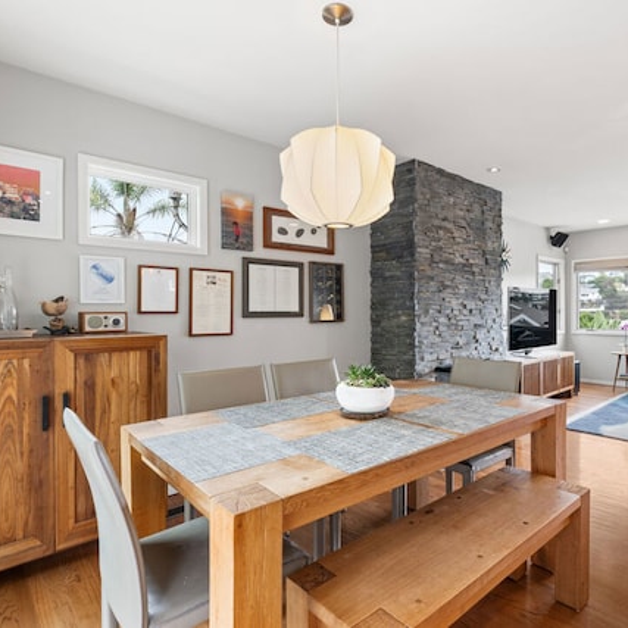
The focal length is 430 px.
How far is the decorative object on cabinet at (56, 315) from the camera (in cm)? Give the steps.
Edge pixels: (56, 297), (56, 335)
Real size ≈ 19.7 cm
Apparent size = 335 - 297 = 38 px
Distance from the camera = focal length × real size / apparent size = 430 × 19.7 / 38 = 222.9 cm
